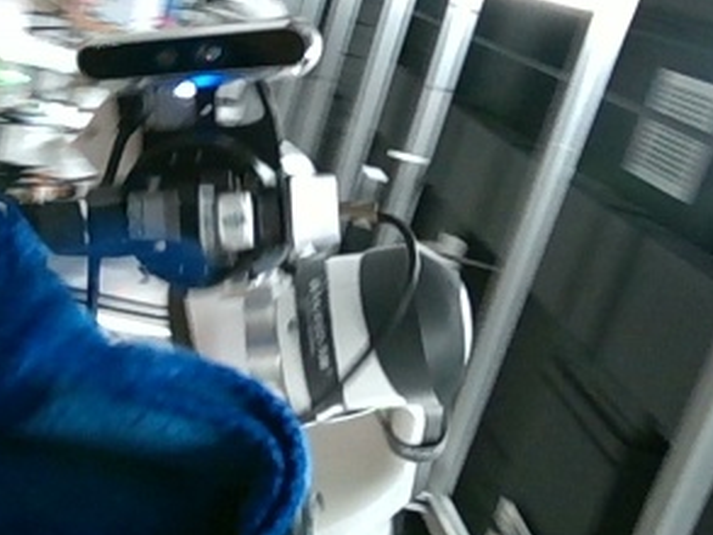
How far into the scene is the surface at <341, 288>, counting from the camera?
A) 0.481m
B) 0.172m
C) 0.287m
A
Tell me whether the surface at <543, 178> is closer to the camera than the surface at <52, 293>.
A) Yes
B) No
B
depth of the surface at <225, 122>
A) 1.337m
B) 0.398m
C) 0.892m
D) 0.596m
B
Which one is more in the foreground, the surface at <13, 407> or the surface at <697, 465>?
A) the surface at <13, 407>
B) the surface at <697, 465>
A
I want to know how far the surface at <290, 380> is from the camera.
A) 0.467m
B) 0.969m
C) 0.225m
D) 0.109m
A
